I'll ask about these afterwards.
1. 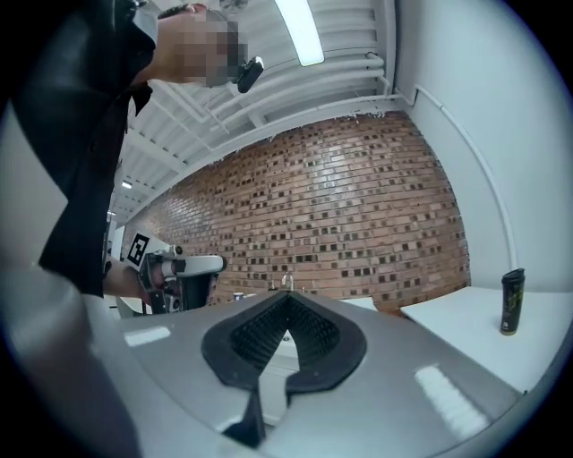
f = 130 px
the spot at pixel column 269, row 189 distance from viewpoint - 117.3 cm
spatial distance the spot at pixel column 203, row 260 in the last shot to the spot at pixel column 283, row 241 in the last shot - 84.6 cm
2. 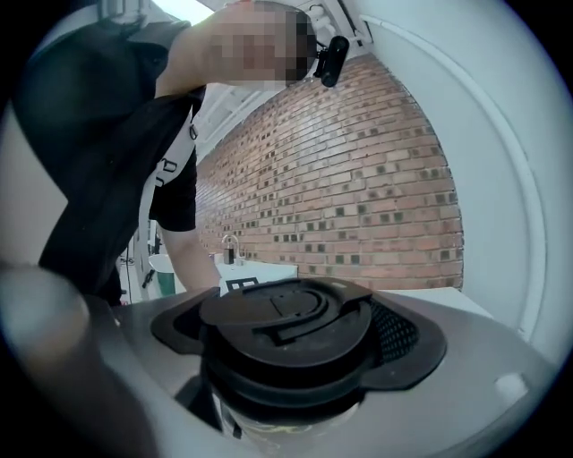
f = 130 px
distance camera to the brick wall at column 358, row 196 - 61.0 cm
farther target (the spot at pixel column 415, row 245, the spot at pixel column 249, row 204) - the spot at pixel column 249, row 204
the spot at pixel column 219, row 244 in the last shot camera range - 133.6 cm
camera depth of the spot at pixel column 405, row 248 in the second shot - 47.3 cm
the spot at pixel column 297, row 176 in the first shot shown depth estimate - 110.8 cm
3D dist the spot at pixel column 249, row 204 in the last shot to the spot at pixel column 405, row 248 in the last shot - 106.0 cm
